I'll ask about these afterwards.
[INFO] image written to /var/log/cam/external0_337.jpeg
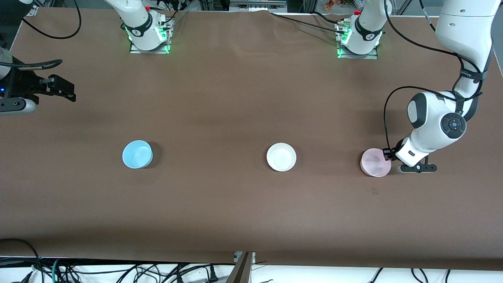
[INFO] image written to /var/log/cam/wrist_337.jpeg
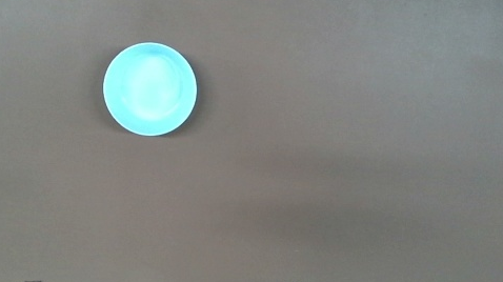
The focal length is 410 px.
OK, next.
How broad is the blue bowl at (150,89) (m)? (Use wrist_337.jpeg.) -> 0.126 metres.
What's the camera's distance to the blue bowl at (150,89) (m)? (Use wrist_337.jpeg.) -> 0.565 metres.
